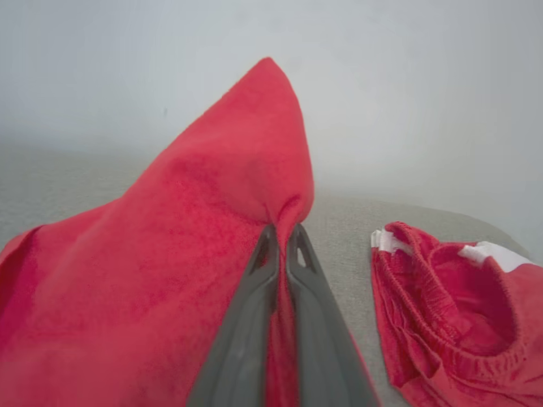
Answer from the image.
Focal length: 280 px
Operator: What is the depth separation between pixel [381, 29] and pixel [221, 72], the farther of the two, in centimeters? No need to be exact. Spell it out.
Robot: Six centimetres
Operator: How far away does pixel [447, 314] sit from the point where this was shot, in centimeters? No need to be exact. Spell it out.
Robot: Seventeen centimetres
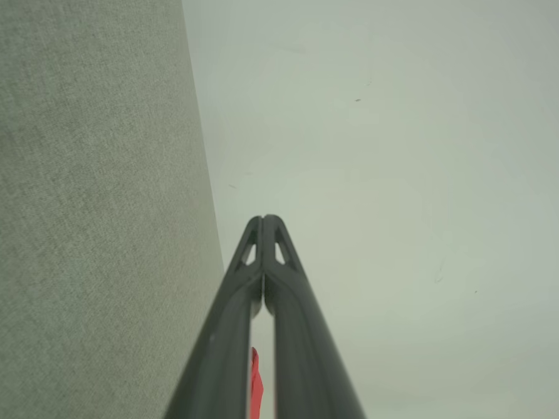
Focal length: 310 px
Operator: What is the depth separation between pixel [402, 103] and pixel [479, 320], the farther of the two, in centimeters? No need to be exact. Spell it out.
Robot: Ten centimetres
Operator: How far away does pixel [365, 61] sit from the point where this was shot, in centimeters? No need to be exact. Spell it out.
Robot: Thirty-six centimetres
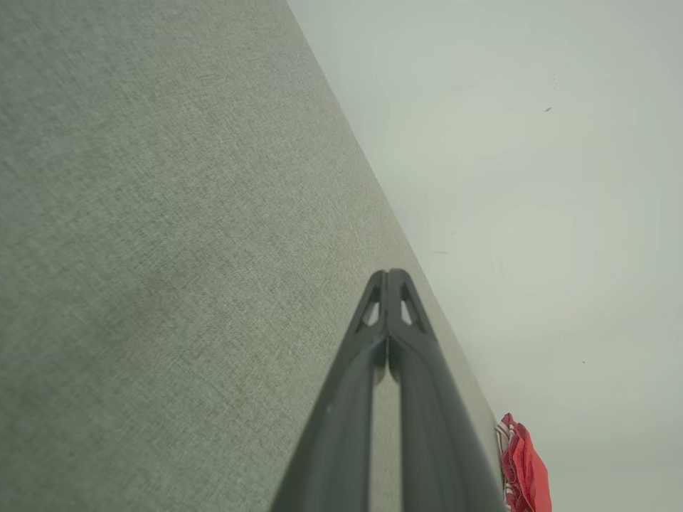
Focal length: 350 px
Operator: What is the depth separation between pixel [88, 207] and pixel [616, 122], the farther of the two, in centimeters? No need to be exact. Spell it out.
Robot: Thirty-one centimetres
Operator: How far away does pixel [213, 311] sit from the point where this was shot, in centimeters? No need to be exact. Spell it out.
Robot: Eighteen centimetres
